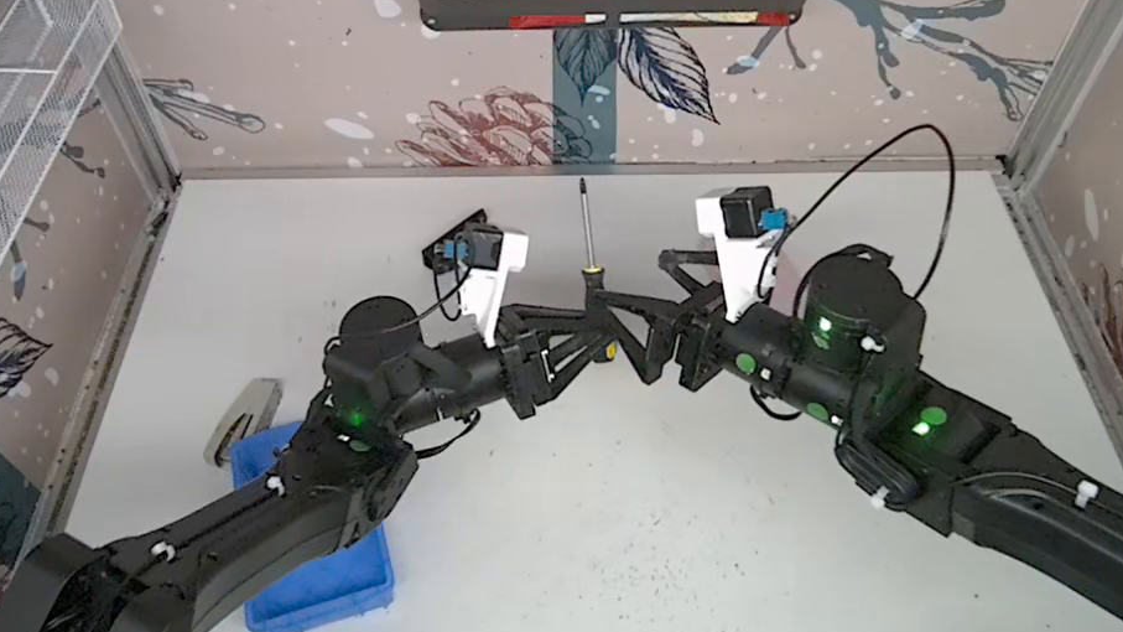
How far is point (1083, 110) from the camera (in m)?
1.154
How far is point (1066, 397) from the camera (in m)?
1.021
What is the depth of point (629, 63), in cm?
116.5
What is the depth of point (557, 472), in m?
0.960
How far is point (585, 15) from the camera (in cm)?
92.0
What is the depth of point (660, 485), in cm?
94.6
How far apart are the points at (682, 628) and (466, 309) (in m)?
0.395
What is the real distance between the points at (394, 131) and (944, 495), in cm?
87.8
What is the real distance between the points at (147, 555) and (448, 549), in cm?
45.2
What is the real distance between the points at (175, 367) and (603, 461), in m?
0.512
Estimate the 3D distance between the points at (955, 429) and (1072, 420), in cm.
55.6
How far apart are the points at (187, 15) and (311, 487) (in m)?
0.721
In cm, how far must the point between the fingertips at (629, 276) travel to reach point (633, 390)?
10.3
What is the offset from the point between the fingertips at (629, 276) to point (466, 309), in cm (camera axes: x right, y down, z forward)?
-13.0, 2.5, -2.1
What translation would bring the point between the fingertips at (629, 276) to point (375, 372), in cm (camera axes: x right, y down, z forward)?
-18.3, 6.1, -11.5
